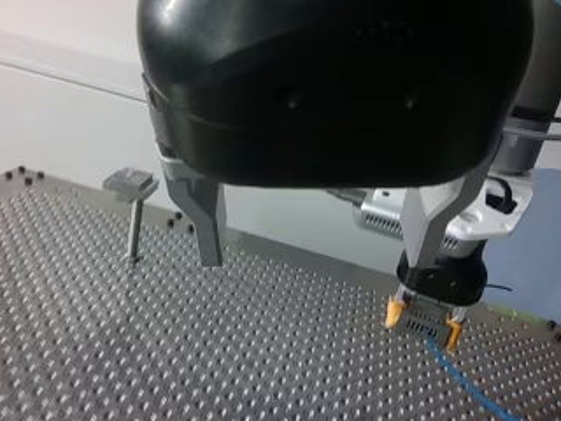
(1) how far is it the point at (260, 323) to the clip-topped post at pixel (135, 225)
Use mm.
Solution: 180 mm
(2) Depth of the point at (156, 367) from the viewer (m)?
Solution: 0.468 m
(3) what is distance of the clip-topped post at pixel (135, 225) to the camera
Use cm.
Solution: 60.3 cm
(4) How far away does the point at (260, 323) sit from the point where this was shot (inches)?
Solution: 22.3 in
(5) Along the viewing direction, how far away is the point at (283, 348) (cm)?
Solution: 53.5 cm
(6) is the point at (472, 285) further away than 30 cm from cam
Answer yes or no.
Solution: Yes
